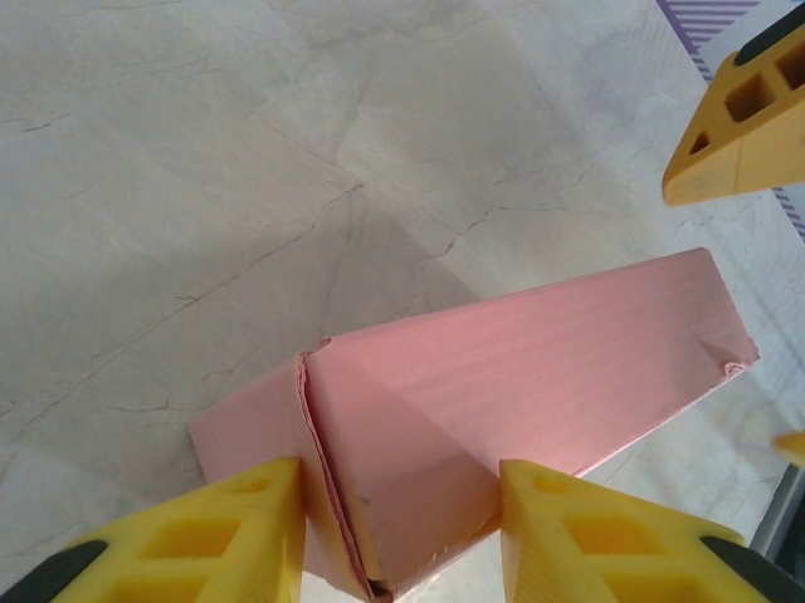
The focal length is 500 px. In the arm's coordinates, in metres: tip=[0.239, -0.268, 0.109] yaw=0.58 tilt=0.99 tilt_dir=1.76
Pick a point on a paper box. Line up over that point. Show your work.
Paper box: pixel (530, 377)
Spot straight below the gripper: (399, 489)
Offset right in the image ≈ 0.025 m
Offset up in the image ≈ 0.022 m
Image right, in the arm's axes = (cos(yaw), sin(yaw)) = (cos(0.58), sin(0.58)) = (0.836, 0.548)
Image up, in the arm's axes = (-sin(yaw), cos(yaw)) = (-0.548, 0.836)
Move = offset right × image right + offset up × image up = 0.025 × (0.836, 0.548) + 0.022 × (-0.548, 0.836) = (0.009, 0.032) m
Goal = tip + move = (0.239, -0.268) + (0.009, 0.032) = (0.248, -0.236) m
Distance to move = √(0.009² + 0.032²) = 0.033 m
Lined up before moving (within 0.02 m)? 0.033 ≥ 0.02, so no
